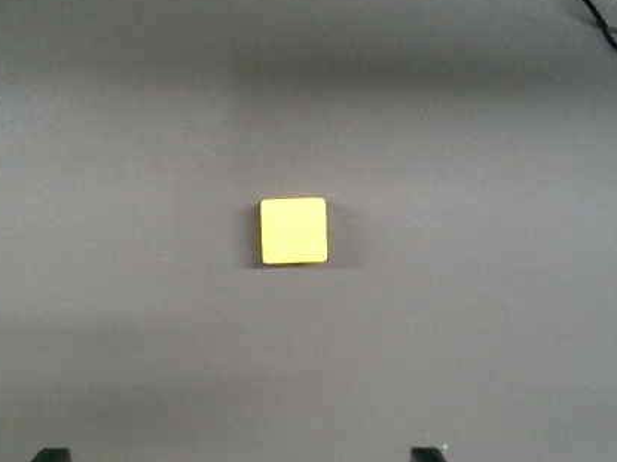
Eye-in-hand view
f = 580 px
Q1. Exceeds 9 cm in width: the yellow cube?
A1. No.

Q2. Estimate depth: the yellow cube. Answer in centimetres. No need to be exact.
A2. 45

